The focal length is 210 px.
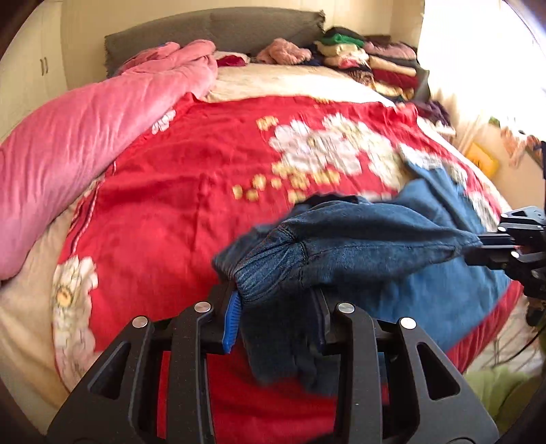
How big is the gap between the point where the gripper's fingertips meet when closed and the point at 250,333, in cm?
4.8

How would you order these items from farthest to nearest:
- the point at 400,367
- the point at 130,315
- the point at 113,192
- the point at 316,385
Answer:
the point at 113,192 > the point at 130,315 > the point at 316,385 > the point at 400,367

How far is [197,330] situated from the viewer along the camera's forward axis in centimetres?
6.0

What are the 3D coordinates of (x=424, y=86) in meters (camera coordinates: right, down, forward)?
(1.375, -1.199, 1.252)

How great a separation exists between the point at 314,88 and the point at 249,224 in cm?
81.0

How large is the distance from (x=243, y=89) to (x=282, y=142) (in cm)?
54.0

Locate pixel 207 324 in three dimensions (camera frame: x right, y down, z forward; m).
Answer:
(-0.024, 0.038, 0.067)

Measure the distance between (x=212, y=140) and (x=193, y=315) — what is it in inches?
11.97

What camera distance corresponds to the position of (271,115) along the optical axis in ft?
1.335

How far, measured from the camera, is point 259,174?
0.964 ft

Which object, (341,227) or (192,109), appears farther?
(192,109)

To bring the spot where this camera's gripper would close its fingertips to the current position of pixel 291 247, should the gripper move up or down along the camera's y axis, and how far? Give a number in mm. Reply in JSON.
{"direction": "up", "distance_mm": 21}

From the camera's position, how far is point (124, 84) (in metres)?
0.330

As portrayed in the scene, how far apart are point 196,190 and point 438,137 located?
81.8 centimetres

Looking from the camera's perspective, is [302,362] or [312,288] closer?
[312,288]

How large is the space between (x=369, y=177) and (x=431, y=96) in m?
1.947

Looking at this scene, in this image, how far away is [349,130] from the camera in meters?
0.417

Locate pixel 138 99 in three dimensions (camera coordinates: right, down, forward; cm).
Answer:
(-31.1, -27.6, 35.5)

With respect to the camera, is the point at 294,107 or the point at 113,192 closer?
the point at 113,192

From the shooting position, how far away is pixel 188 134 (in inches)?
13.93

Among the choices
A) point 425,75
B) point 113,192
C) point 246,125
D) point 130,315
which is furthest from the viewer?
point 425,75

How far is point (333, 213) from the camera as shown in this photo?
103 millimetres

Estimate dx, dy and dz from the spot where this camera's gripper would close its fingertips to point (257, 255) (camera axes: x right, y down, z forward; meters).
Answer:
(-0.007, -0.018, -0.032)

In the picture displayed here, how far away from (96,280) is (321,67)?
6.009 feet

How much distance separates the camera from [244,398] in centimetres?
11.7

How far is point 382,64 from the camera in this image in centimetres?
124.1

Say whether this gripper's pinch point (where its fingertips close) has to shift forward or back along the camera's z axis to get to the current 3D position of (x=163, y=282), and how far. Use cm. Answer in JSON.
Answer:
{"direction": "forward", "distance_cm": 4.4}
